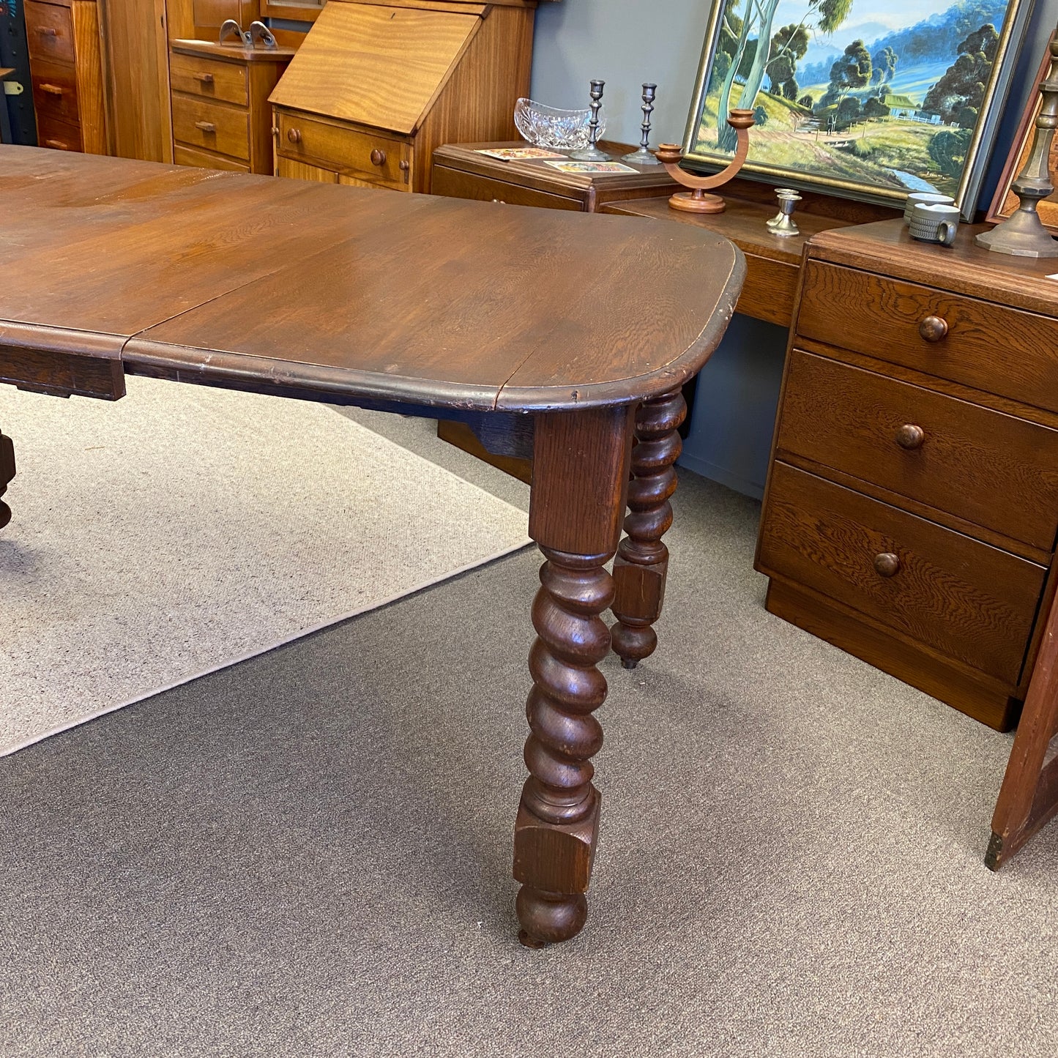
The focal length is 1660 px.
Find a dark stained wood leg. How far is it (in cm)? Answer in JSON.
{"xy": [570, 662], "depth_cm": 239.3}
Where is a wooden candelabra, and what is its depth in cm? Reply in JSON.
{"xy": [706, 182], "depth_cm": 349.2}
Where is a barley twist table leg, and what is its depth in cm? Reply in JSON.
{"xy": [646, 527], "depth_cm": 300.8}
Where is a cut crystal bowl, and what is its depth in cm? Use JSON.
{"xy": [554, 125], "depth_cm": 398.7}
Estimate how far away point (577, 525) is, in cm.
232.3
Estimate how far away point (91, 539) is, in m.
3.496
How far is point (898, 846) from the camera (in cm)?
278.4
